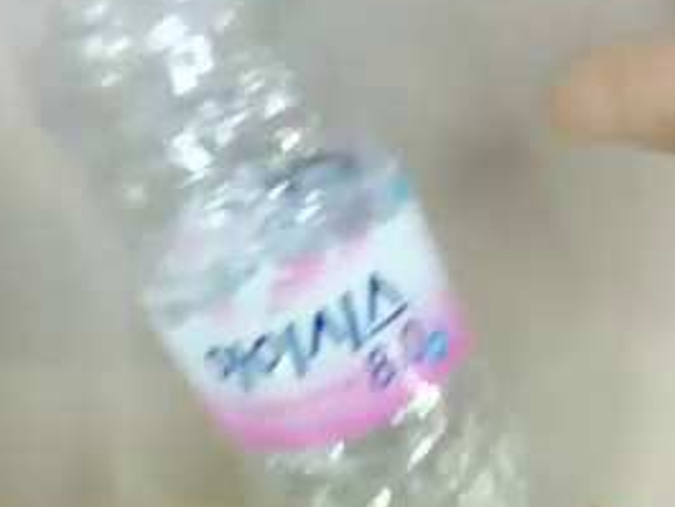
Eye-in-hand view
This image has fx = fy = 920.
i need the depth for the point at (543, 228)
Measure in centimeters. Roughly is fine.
Maybe 20 cm.
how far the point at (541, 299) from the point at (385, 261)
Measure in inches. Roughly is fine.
Just about 3 in.
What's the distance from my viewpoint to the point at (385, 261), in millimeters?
Close to 142 mm.
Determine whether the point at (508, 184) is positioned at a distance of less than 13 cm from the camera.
nope
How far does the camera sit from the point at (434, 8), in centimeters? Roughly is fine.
Roughly 19 cm.
